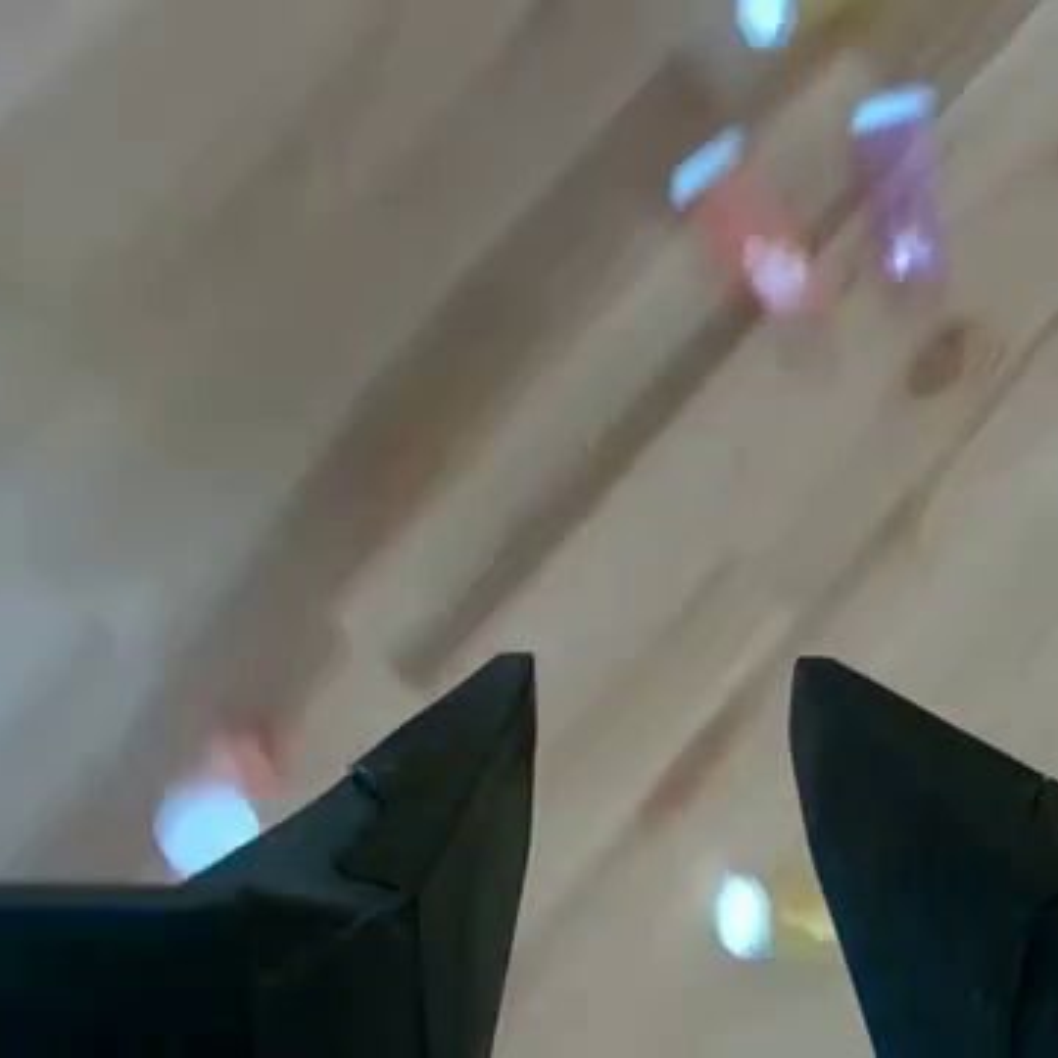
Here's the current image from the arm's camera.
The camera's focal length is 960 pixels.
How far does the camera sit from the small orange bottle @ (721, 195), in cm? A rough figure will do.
The depth is 34 centimetres.
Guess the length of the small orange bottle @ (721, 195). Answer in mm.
Roughly 68 millimetres.
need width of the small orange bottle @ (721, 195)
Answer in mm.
Something like 32 millimetres.
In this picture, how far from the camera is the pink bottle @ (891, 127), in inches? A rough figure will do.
Maybe 14 inches.
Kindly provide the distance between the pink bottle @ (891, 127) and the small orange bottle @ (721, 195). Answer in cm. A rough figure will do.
7 centimetres or so.
